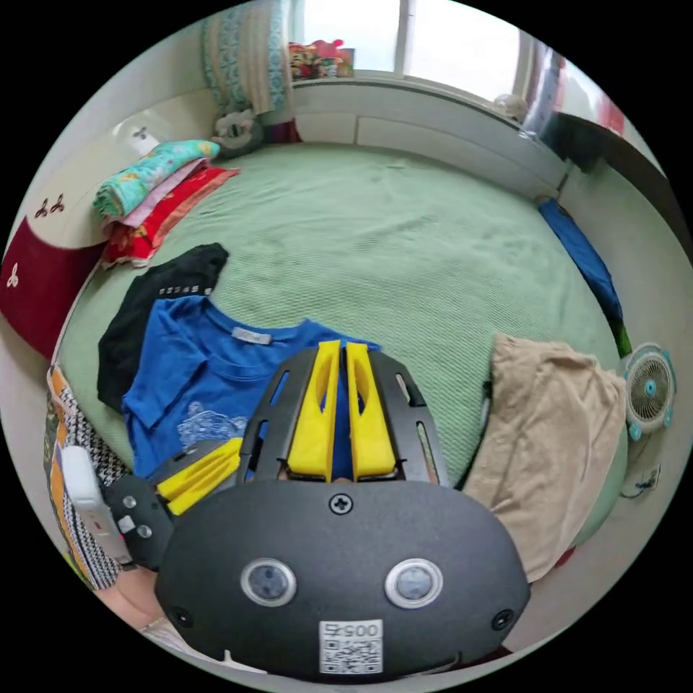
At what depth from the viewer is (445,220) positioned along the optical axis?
50.4cm

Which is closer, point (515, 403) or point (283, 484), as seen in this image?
point (283, 484)

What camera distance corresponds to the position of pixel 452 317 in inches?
13.82

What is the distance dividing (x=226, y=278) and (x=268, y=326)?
17.6 cm

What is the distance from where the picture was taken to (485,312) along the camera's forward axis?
0.357 m

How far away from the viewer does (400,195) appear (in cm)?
55.9

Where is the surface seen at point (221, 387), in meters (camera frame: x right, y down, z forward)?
(-0.209, 0.061, 0.294)

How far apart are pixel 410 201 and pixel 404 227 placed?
183 mm

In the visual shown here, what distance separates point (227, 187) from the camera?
61.8 centimetres

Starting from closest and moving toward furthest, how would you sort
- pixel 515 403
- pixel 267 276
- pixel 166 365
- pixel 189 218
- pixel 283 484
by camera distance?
1. pixel 283 484
2. pixel 515 403
3. pixel 166 365
4. pixel 267 276
5. pixel 189 218

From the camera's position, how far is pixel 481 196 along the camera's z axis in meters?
0.637

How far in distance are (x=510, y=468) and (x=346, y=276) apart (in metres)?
0.407

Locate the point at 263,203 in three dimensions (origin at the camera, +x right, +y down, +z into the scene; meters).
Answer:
(-0.274, -0.481, 0.526)

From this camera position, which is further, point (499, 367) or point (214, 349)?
point (214, 349)

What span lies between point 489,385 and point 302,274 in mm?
400

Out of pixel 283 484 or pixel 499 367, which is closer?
pixel 283 484

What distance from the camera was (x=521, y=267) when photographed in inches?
17.27

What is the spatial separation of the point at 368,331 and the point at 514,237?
70.1 centimetres

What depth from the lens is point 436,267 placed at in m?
0.404

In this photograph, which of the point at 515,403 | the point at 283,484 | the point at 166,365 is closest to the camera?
the point at 283,484

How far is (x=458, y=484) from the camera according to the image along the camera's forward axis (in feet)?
0.777

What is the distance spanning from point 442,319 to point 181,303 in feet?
1.620

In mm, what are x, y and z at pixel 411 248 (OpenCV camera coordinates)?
(152, -240, 429)
